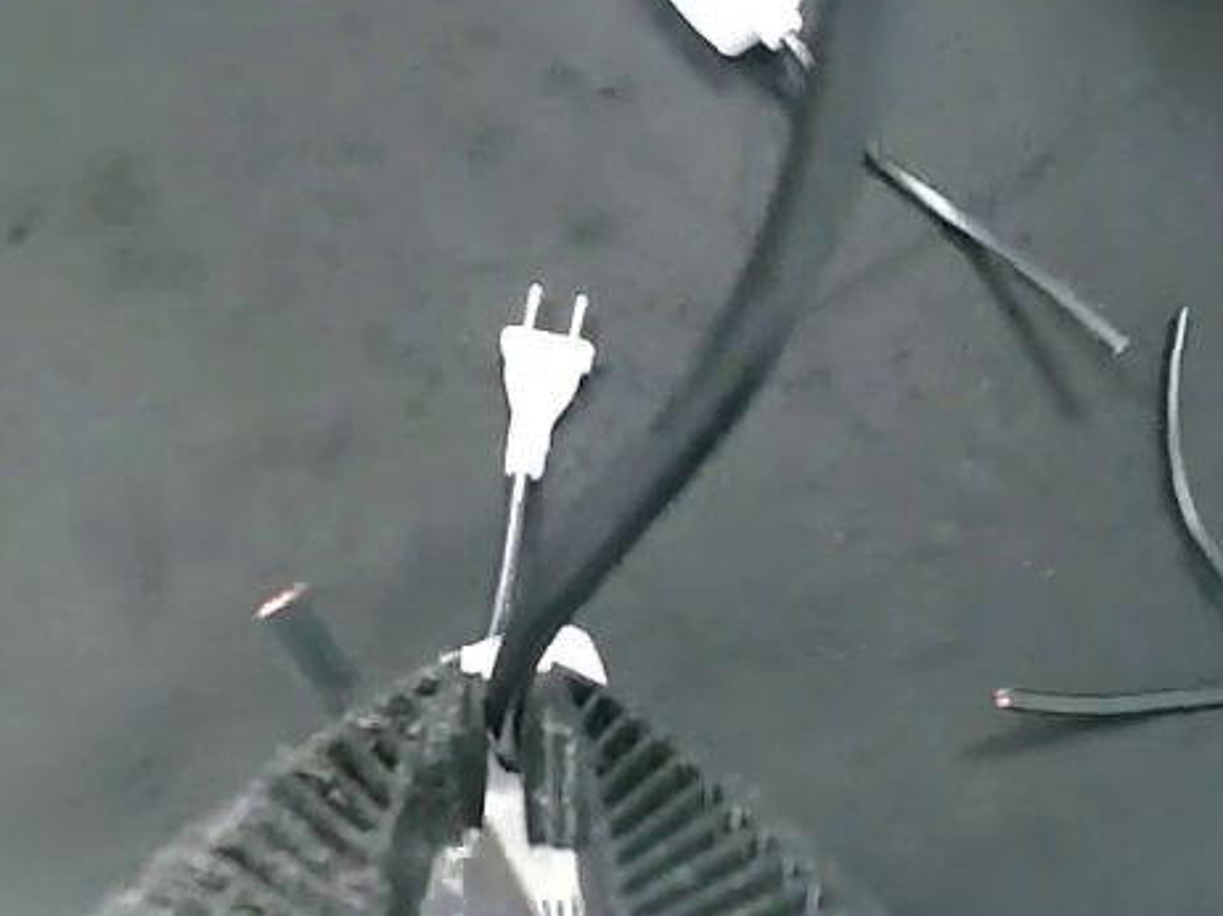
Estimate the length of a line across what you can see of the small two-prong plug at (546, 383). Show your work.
Real size ≈ 2.1 cm
Edge pixels: (504, 383), (581, 383)
Size in the image = 581 - 504 = 77 px
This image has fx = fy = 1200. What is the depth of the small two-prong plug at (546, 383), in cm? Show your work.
Depth = focal length × real size / size in the image = 1200 × 2.1 / 77 = 32.7 cm
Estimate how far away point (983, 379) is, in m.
0.33
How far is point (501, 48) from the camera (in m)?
0.35
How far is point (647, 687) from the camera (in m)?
0.31
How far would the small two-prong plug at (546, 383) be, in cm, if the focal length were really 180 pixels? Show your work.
Depth = focal length × real size / size in the image = 180 × 2.1 / 77 = 4.9 cm
